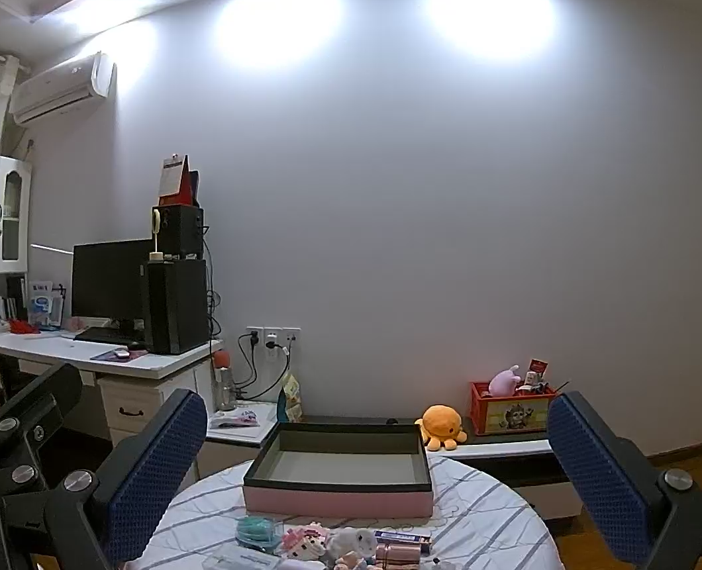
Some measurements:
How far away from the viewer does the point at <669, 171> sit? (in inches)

58.7 in

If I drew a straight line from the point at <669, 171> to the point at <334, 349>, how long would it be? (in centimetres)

183.6 cm

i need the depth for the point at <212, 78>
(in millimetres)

1751 mm

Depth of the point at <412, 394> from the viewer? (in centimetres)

169.8 cm

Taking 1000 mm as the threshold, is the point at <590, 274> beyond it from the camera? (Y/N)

Y

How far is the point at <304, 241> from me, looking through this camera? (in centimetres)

172.3 cm

